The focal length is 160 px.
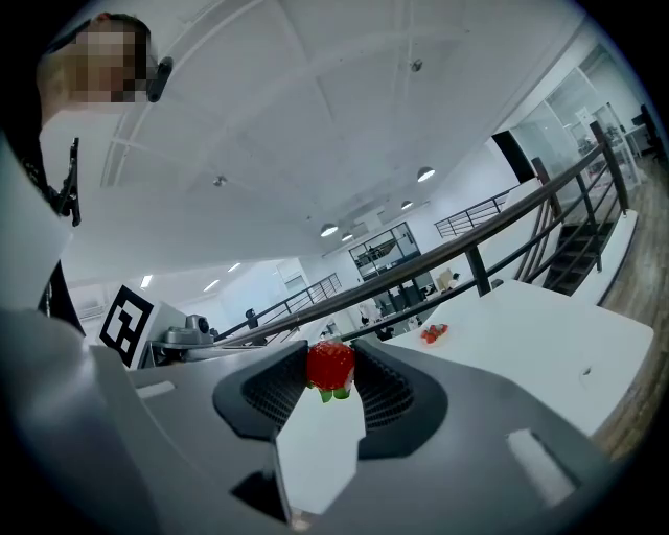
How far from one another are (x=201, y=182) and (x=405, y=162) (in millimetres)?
5589

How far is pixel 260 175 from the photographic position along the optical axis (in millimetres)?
2798

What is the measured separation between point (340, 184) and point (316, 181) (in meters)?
0.889

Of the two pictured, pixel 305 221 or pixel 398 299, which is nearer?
pixel 305 221

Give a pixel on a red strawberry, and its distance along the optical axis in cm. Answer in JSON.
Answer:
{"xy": [330, 366], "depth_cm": 8.9}

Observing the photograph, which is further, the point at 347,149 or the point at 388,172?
the point at 388,172

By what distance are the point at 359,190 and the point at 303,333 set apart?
4824 millimetres

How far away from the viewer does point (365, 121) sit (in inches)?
105.58

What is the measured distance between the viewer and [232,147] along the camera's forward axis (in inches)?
76.73

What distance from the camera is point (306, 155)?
296.0cm

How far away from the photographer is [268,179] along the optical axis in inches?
118.28

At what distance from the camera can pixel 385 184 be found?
5.426 m

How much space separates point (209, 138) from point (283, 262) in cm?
469.1

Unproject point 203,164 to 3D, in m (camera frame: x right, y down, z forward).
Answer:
(-2.097, -1.605, 1.851)

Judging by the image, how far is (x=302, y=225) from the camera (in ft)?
17.218

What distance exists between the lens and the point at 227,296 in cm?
612.6

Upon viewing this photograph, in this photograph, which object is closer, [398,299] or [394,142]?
[394,142]

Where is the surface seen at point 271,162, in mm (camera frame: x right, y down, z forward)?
(-1241, -2011, 2684)

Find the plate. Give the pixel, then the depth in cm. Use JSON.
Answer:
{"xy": [433, 332], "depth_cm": 48.6}
